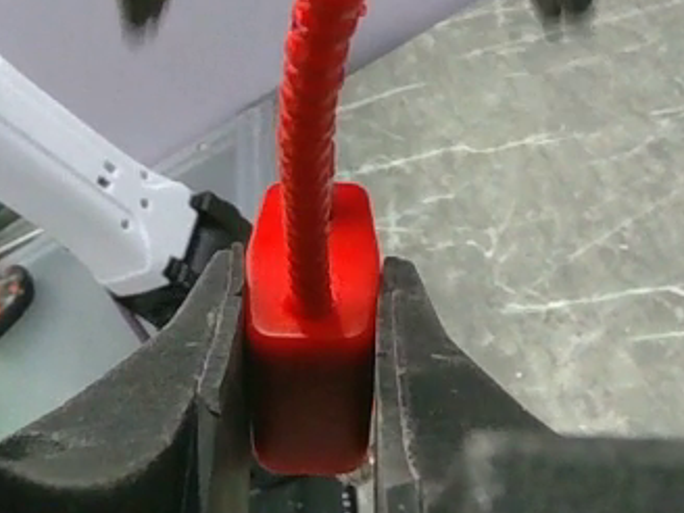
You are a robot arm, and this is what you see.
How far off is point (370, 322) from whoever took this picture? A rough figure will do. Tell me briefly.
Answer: Point (370, 322) sits 11 cm from the camera.
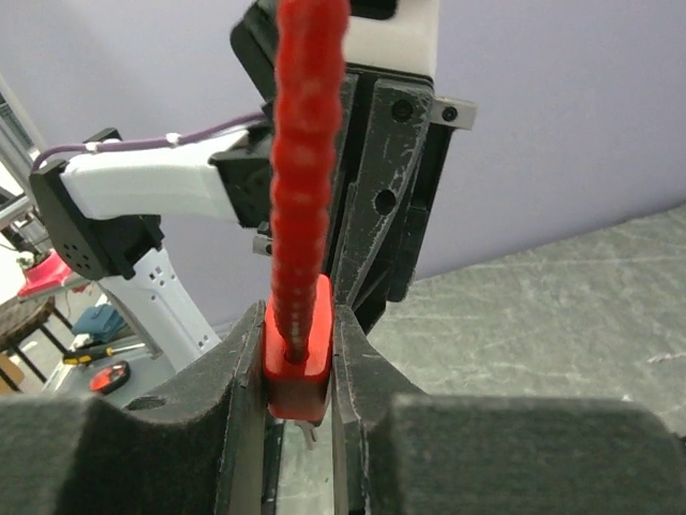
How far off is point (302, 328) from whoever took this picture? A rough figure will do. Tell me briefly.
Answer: Point (302, 328) sits 10 cm from the camera.
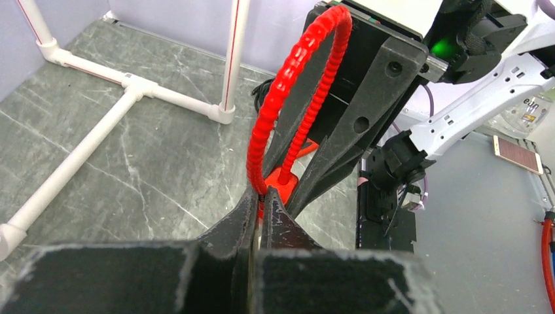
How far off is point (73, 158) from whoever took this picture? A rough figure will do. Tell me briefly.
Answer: Point (73, 158) sits 47 cm from the camera.
